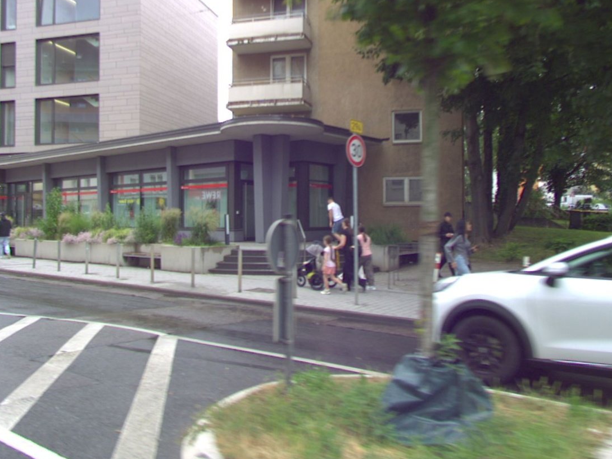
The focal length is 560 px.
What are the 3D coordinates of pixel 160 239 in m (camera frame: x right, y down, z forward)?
(-4.88, 0.32, 18.57)

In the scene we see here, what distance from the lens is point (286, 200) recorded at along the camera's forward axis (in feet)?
66.2

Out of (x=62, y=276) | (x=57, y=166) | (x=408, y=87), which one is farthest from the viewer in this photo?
(x=57, y=166)

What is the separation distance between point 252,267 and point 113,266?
5439 mm

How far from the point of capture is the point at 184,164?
74.5 feet

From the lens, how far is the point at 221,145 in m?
21.4

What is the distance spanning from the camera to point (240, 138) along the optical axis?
67.4ft

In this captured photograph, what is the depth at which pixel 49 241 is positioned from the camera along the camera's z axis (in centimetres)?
2179

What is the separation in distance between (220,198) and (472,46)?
64.4ft

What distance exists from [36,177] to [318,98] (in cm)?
1660

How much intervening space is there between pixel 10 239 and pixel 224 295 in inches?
548

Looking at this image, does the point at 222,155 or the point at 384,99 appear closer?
the point at 222,155

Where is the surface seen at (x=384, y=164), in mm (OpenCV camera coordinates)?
(3267, -2672, 23740)

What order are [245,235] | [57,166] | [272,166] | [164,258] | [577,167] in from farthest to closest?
[577,167] > [57,166] > [245,235] > [272,166] > [164,258]

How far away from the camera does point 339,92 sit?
24.1m

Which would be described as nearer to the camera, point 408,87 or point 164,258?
point 164,258

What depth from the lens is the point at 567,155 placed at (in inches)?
1328

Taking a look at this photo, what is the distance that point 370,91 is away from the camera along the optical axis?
23.8 m

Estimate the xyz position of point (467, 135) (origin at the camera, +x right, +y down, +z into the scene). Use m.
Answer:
(5.72, -3.26, 20.17)

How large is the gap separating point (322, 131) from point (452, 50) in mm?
16436

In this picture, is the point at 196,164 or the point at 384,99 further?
the point at 384,99

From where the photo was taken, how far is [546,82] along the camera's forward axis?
18.8m

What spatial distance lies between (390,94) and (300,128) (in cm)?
650
